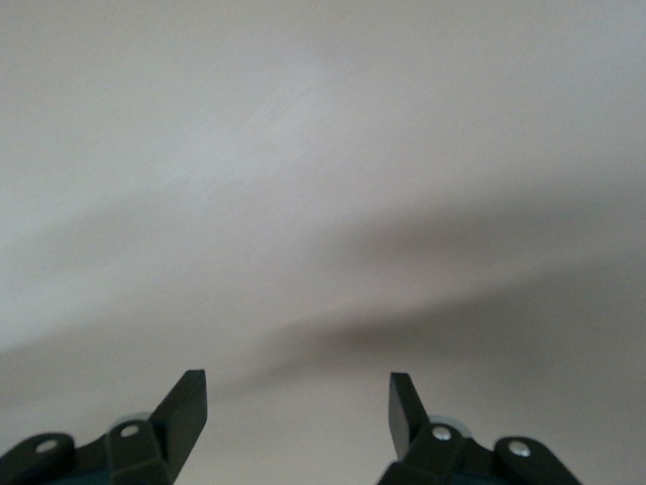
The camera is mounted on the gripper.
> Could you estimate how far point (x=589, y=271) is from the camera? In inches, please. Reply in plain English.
Point (x=589, y=271) appears at a camera distance of 8.6 in.
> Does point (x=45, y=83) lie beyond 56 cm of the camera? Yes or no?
no
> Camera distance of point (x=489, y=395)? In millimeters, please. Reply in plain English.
Point (x=489, y=395) sits 235 mm from the camera.
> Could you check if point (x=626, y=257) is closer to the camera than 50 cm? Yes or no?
yes
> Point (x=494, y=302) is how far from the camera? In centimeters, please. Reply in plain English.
Along the camera's viewing axis, point (x=494, y=302) is 22.7 cm out.
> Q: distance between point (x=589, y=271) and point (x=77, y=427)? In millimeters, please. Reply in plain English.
In the real scene, point (x=589, y=271) and point (x=77, y=427) are separated by 349 mm, point to point.
